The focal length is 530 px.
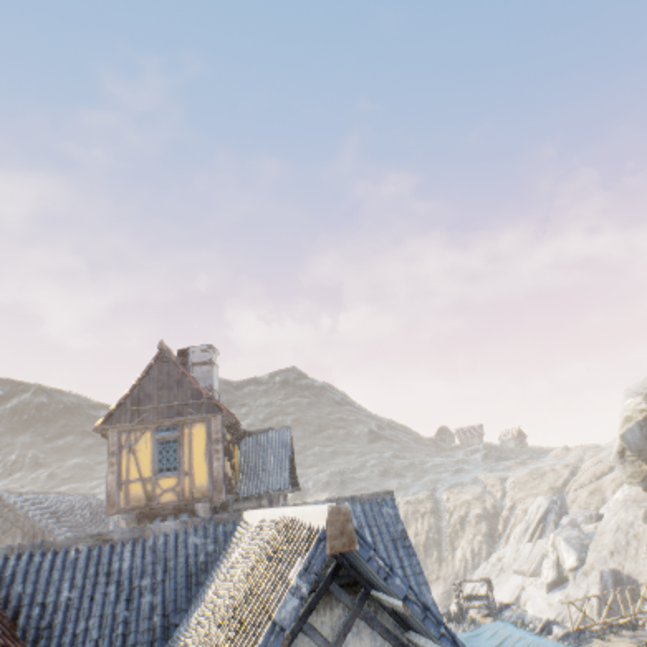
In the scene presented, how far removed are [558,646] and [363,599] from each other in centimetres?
836

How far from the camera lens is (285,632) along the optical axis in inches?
144

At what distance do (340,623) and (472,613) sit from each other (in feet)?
85.6

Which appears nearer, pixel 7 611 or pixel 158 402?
pixel 7 611

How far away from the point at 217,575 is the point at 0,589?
3.73 meters

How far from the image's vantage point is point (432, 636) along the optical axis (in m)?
3.93

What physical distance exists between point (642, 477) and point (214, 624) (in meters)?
47.4

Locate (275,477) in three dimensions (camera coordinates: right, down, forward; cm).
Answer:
(-204, 693, 2455)

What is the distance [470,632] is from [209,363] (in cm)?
1921

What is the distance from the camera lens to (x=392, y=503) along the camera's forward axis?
11.6m

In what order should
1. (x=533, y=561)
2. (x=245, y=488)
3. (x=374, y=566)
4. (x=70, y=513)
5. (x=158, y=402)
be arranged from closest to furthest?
(x=374, y=566) → (x=158, y=402) → (x=245, y=488) → (x=70, y=513) → (x=533, y=561)

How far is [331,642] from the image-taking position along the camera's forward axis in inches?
175

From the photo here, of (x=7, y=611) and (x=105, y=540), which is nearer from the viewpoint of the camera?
(x=7, y=611)

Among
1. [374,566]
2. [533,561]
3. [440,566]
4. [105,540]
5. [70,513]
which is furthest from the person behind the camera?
[440,566]

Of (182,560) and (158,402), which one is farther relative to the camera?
(158,402)

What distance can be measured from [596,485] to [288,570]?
72.3 m

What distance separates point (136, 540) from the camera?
10514 mm

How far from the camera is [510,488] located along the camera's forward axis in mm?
77627

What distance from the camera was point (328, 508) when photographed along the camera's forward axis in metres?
3.93

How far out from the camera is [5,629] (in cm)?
871

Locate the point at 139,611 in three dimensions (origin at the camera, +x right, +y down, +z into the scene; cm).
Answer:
(-301, 480, 939)

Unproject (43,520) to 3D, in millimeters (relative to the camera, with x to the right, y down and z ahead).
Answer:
(-13985, 9925, 28651)

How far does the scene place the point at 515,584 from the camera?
49717 mm
